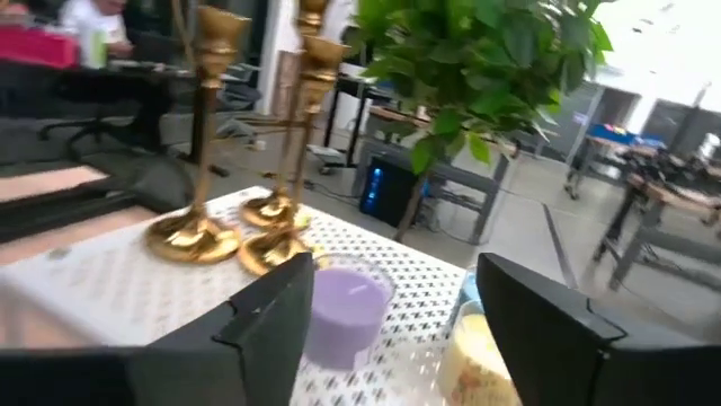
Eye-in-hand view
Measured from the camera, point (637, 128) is 4.30 m away.
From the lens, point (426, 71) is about 0.29 m away.
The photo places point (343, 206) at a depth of 3.16 m.
